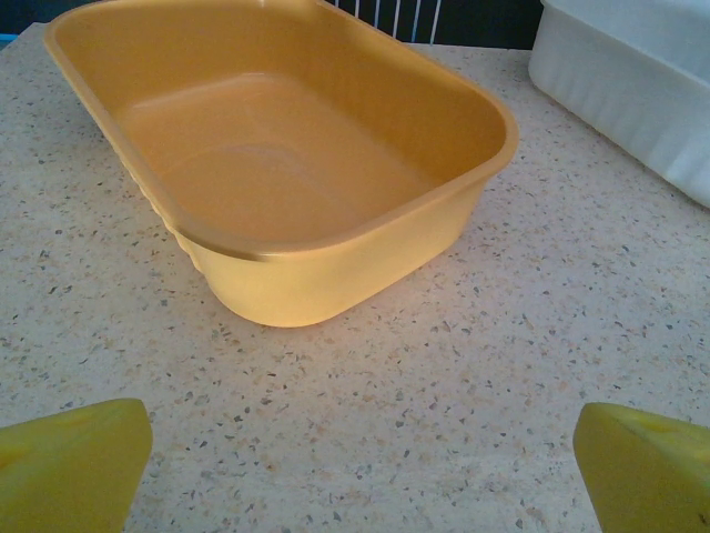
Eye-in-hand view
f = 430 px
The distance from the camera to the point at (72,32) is 247 mm.
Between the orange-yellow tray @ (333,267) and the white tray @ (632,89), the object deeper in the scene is the white tray.
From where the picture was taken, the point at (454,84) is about 221 mm away.
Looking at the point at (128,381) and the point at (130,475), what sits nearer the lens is the point at (130,475).
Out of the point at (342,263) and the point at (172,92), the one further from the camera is the point at (172,92).
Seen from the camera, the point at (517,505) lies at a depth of 152 mm.
